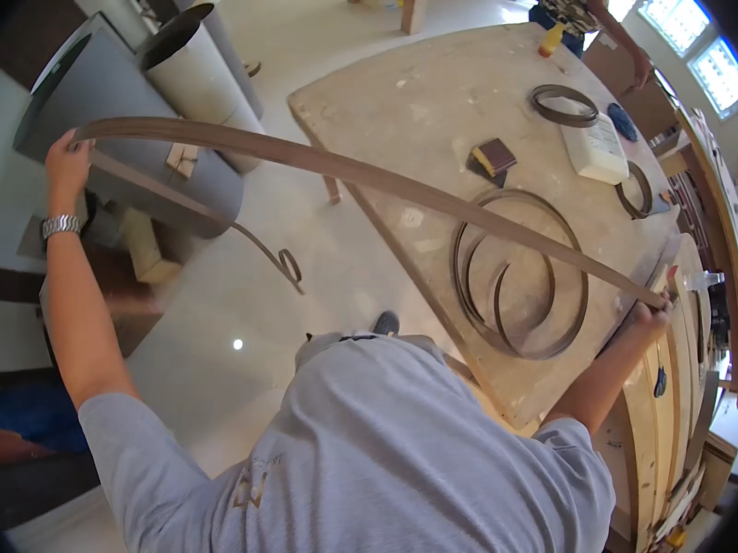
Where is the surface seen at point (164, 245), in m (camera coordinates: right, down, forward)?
(-1.059, -0.166, 1.189)

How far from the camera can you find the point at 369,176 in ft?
0.81

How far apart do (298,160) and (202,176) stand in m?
1.02

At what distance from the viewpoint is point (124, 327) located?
46.85 inches

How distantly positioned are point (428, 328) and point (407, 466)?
1216mm

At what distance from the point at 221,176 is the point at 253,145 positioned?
1.13 metres

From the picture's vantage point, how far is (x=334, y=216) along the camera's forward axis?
4.577 ft

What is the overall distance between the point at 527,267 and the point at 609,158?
1.547ft

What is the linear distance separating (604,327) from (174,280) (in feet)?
5.87

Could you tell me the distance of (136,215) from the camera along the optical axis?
42.07 inches

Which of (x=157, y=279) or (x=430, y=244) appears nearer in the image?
(x=430, y=244)

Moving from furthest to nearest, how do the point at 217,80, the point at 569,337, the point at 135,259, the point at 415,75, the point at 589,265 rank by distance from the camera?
the point at 135,259
the point at 217,80
the point at 415,75
the point at 569,337
the point at 589,265

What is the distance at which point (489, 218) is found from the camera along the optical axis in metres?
0.28

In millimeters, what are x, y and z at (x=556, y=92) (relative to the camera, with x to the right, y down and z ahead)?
(606, -587, 614)

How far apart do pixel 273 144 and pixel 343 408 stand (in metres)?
0.27

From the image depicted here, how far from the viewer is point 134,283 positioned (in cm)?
115.6

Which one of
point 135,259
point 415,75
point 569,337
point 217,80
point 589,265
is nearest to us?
point 589,265

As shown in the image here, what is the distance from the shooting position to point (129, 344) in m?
1.24

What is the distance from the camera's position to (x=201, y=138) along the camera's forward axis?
18.9 centimetres

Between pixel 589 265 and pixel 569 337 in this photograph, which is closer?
pixel 589 265

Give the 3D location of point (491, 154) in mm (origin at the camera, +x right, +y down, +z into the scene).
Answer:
(299, -295, 597)

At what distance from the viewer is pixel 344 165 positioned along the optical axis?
0.24m

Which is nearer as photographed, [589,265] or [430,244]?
[589,265]
